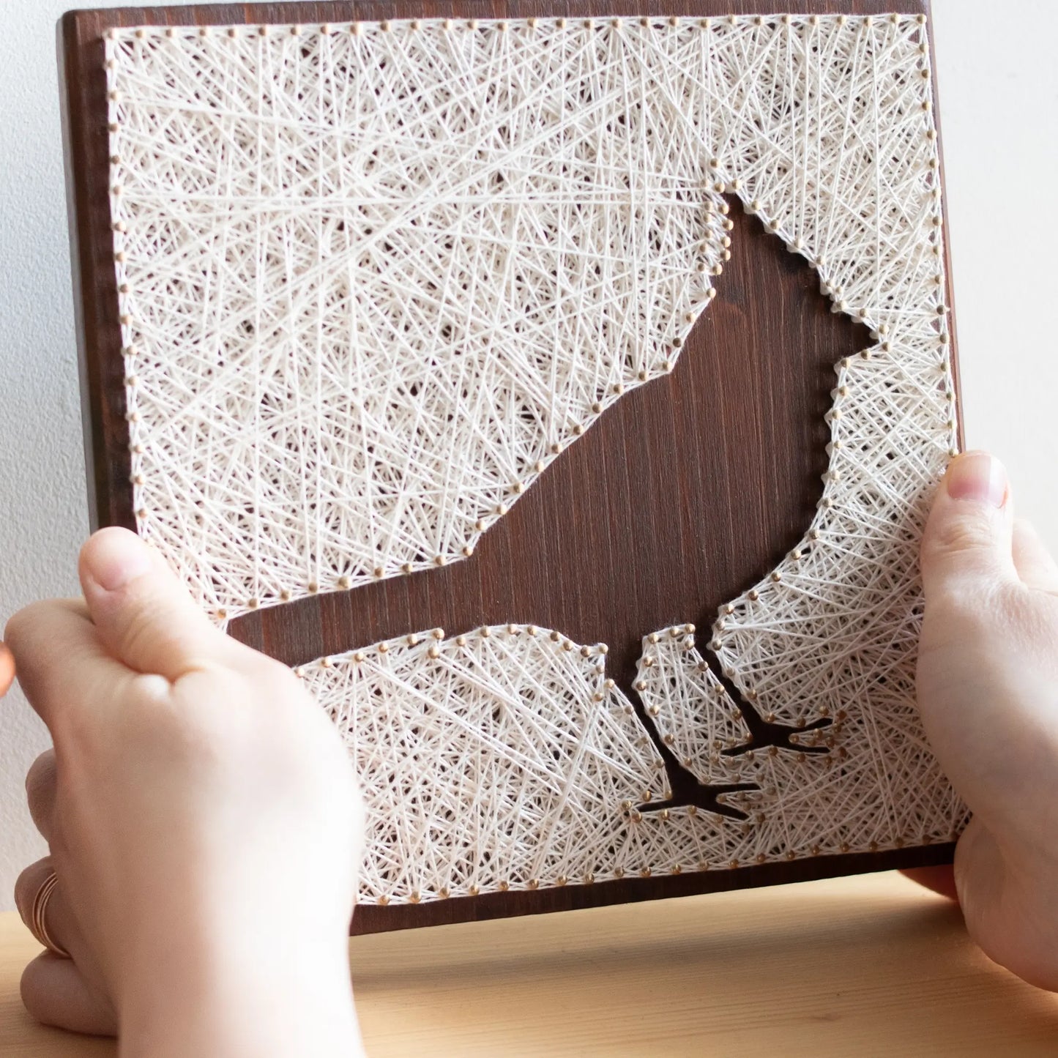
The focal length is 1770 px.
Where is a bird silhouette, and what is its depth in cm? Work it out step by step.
Location: (642, 504)
Edges: (288, 663), (865, 330)
Span in pixels = sqrt((865 - 288)^2 + (663 - 330)^2) = 666 px
Actual span: about 16.5 cm
Depth = focal length * actual span / span in pixels = 1770 * 16.5 / 666 = 43.9 cm
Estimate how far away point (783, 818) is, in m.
0.441
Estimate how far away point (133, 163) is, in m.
0.407
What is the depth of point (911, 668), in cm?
44.4
